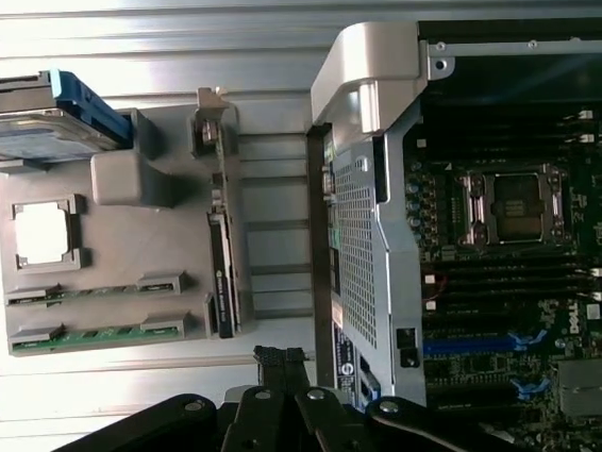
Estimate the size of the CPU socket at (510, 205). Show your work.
Actual size ~ 8.5 cm
Edges: (467, 208), (562, 203)
Size in pixels = sqrt((562 - 467)**2 + (208 - 203)**2) = 95 px
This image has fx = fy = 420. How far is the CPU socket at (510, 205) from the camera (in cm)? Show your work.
Distance from the camera = focal length * actual size / size in pixels = 420 * 8.5 / 95 = 37.6 cm
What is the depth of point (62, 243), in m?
0.35
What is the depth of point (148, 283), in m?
0.35
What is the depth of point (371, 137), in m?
0.23
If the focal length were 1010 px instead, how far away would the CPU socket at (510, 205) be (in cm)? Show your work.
Distance from the camera = focal length * actual size / size in pixels = 1010 * 8.5 / 95 = 90.4 cm
